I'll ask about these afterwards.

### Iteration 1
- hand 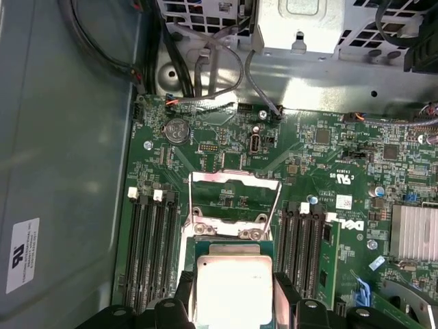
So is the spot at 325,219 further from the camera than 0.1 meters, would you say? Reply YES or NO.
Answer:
YES
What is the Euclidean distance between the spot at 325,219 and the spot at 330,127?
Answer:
0.077 meters

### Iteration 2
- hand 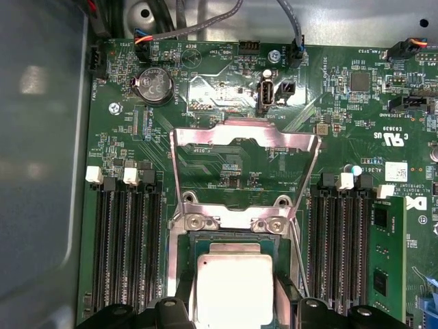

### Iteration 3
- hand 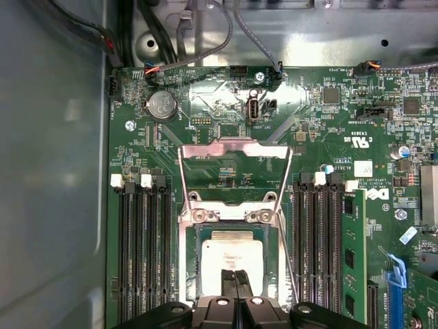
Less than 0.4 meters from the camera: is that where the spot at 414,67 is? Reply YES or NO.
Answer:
YES
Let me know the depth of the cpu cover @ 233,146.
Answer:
0.141 meters
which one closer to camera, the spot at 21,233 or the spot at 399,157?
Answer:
the spot at 21,233

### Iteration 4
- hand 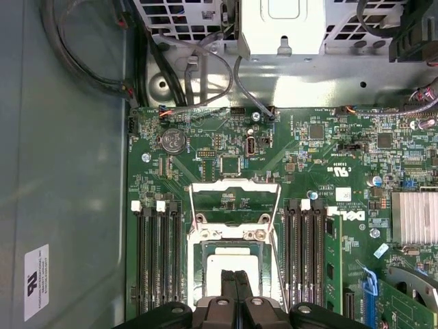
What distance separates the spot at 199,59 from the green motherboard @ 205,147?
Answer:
0.086 meters
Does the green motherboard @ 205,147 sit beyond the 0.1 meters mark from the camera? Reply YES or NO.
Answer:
YES
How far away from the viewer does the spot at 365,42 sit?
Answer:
0.242 meters

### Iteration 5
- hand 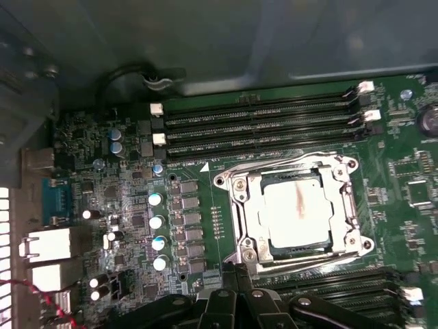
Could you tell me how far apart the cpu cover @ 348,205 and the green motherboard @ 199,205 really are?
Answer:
0.101 meters
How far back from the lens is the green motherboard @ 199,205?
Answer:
0.182 meters
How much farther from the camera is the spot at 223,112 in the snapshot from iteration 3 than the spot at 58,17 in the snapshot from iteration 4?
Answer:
0.068 meters
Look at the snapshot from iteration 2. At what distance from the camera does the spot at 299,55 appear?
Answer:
0.150 meters
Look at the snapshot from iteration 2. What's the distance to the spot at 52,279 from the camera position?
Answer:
0.139 meters
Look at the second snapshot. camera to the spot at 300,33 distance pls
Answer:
0.126 meters
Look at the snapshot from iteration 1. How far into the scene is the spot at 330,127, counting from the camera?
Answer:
0.229 meters
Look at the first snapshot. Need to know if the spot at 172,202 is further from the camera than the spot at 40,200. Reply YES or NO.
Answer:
YES
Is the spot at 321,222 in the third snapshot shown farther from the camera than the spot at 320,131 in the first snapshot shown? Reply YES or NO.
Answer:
NO
